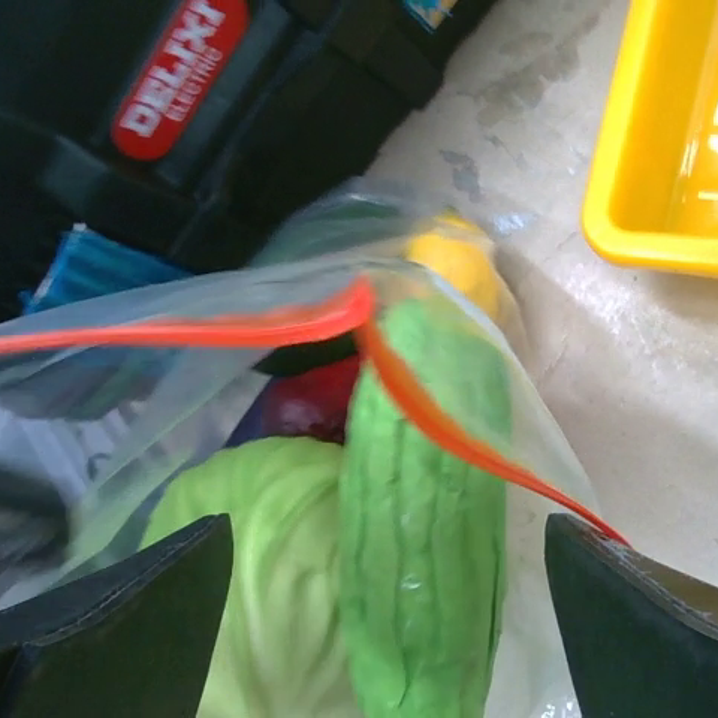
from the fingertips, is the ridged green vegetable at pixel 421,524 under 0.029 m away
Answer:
Yes
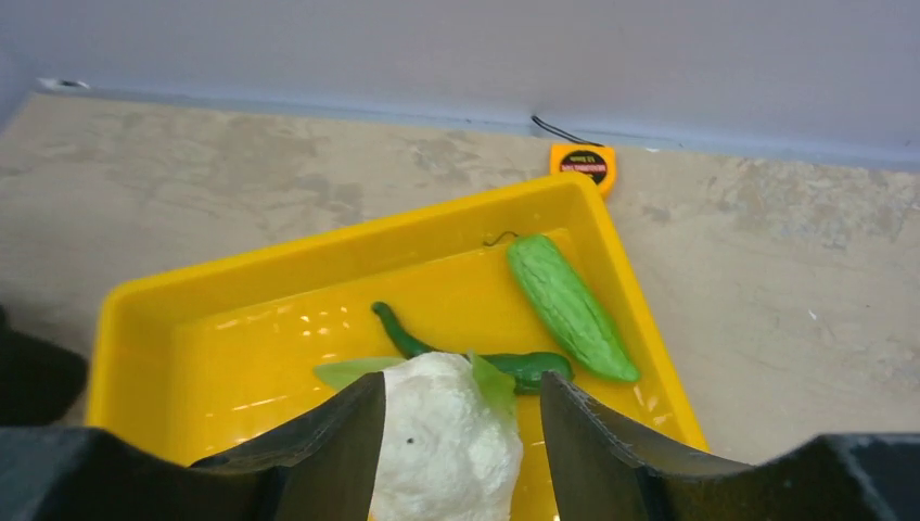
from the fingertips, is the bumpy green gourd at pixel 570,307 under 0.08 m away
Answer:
No
